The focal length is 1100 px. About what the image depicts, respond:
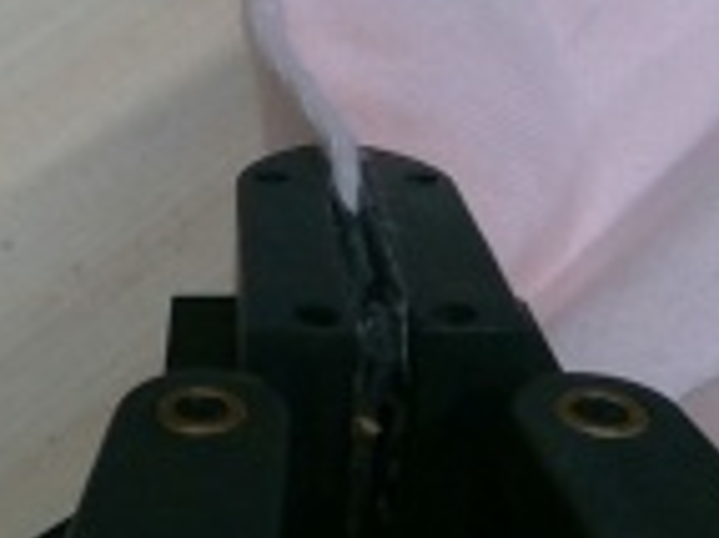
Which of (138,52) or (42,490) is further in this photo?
(138,52)

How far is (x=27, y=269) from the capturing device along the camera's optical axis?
0.586 feet

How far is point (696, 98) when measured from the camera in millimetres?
125

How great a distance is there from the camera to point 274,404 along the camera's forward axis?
2.88 inches

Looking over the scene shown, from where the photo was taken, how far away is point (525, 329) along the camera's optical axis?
81 mm

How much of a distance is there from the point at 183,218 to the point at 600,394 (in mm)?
122

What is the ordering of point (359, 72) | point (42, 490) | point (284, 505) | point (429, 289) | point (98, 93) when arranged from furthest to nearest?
point (98, 93), point (42, 490), point (359, 72), point (429, 289), point (284, 505)

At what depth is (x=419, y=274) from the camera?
0.286ft

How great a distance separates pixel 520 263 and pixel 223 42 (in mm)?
108

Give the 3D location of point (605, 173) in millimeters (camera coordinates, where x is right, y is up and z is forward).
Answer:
(26, 10, 121)

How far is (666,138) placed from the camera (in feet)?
0.402

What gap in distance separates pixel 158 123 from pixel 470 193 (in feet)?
0.311

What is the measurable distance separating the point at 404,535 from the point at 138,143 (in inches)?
4.87

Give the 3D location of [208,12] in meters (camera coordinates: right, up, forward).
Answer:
(-0.029, 0.050, 0.206)

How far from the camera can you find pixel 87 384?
0.174 metres

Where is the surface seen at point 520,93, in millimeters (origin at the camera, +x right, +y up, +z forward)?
(17, 19, 119)

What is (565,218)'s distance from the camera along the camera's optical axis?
0.117 meters

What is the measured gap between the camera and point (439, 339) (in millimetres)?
81

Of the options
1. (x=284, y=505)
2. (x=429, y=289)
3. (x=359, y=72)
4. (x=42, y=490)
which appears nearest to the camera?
(x=284, y=505)

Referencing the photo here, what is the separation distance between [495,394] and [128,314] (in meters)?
0.109

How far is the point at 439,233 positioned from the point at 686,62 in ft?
0.162

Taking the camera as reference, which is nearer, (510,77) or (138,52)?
(510,77)

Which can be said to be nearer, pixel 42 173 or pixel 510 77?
pixel 510 77
